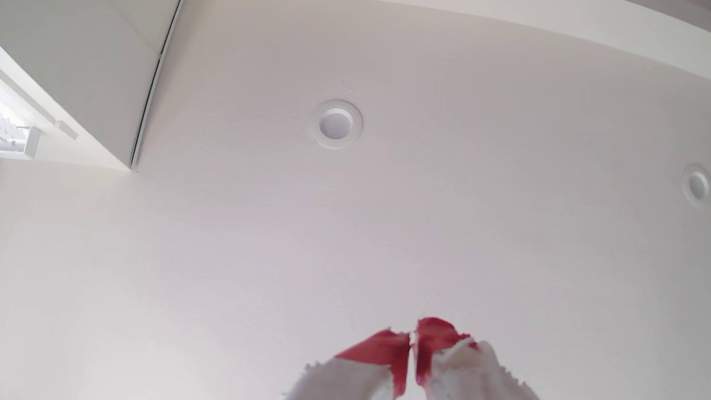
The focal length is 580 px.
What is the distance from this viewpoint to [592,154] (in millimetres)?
1577

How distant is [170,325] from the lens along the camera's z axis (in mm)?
1493

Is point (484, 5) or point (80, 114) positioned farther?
point (484, 5)

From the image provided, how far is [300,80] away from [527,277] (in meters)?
0.850

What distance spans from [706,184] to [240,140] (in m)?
1.480

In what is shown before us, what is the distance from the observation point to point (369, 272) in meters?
1.515

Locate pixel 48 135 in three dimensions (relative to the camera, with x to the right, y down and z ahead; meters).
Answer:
(-0.827, -0.183, 1.326)

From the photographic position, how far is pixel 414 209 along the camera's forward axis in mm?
1547

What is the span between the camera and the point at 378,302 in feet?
4.917

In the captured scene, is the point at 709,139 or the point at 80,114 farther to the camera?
the point at 709,139

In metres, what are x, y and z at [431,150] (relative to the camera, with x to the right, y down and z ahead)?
(0.208, -0.137, 1.581)

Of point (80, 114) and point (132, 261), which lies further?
point (132, 261)

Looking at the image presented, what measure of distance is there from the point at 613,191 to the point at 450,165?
0.506 metres

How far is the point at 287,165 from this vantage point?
157.8 cm

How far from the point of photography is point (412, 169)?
157.0 cm

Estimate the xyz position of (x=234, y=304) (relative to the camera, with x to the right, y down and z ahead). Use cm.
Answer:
(-32.7, 28.2, 150.3)

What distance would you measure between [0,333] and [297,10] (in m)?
1.438

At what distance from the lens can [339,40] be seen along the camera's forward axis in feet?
5.435

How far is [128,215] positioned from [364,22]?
0.906 meters

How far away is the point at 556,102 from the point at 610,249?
0.467 metres

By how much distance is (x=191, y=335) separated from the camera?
1.487m
